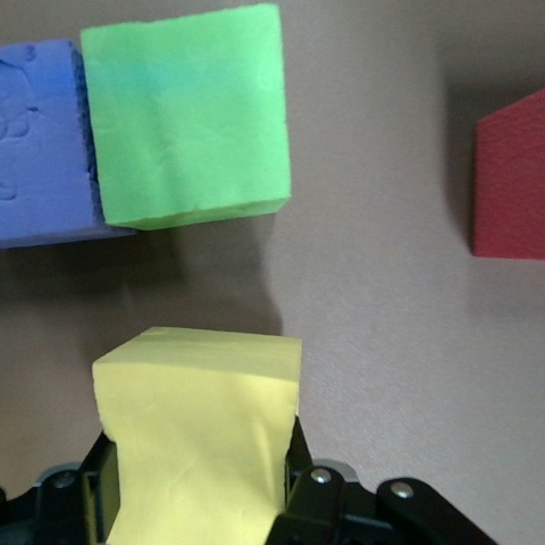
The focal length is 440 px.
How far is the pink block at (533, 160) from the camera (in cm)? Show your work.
Real size ≈ 5.9 cm
Edge pixels: (533, 94), (533, 258)
Apparent size = 258 - 94 = 164 px
Depth = focal length · real size / apparent size = 440 · 5.9 / 164 = 15.8 cm
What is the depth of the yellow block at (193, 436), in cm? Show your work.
Real size ≈ 5.6 cm
Edge pixels: (109, 436), (290, 436)
Apparent size = 290 - 109 = 181 px
Depth = focal length · real size / apparent size = 440 · 5.6 / 181 = 13.6 cm
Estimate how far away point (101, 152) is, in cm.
13.6
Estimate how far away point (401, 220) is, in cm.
19.6
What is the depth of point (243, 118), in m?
0.135
